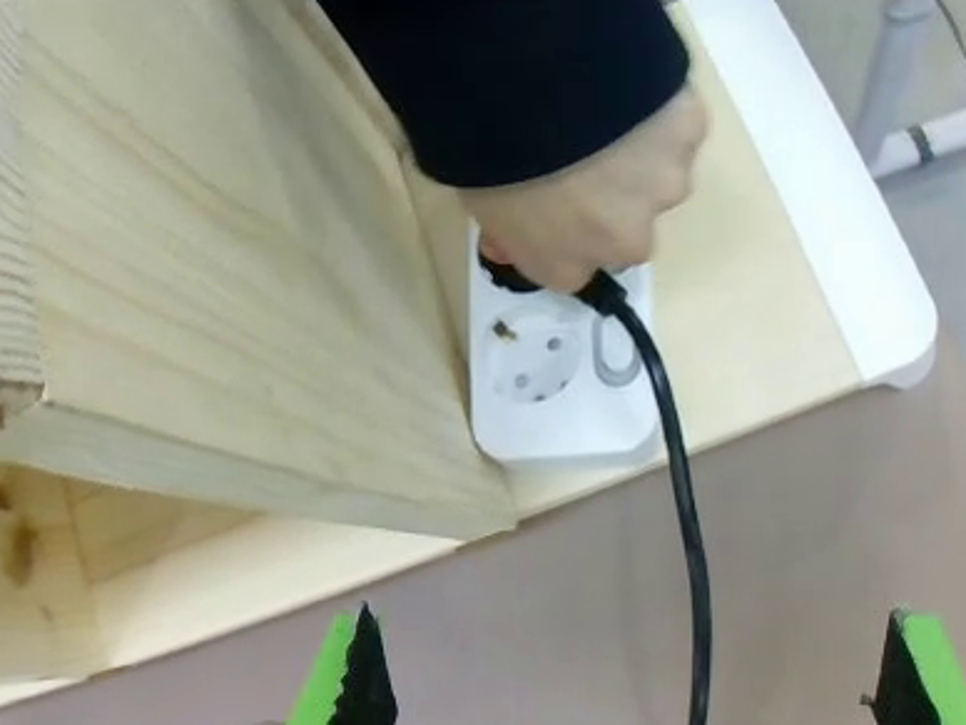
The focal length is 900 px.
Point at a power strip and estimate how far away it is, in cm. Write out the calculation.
Location: (543, 357)
Edges: (468, 348), (630, 344)
Apparent size = sqrt((630 - 468)**2 + (348 - 344)**2) = 162 px
Physical size ~ 6.1 cm
Distance from the camera = focal length * physical size / apparent size = 900 * 6.1 / 162 = 33.9 cm
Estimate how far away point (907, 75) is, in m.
1.060
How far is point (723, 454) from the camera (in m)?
0.406
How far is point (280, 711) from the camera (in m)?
0.406
